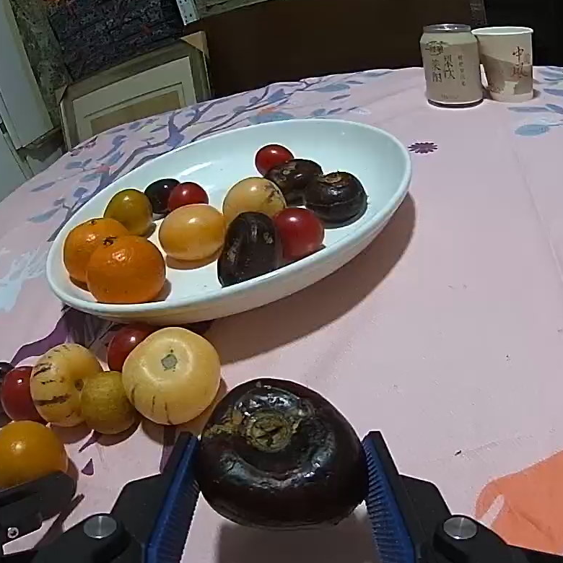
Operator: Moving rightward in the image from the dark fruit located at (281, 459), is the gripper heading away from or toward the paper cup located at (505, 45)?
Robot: Toward
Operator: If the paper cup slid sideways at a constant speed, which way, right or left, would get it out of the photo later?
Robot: Left
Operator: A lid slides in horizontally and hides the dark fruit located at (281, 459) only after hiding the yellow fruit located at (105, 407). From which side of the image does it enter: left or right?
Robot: Left
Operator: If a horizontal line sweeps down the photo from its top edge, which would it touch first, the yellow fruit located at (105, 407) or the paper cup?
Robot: The paper cup
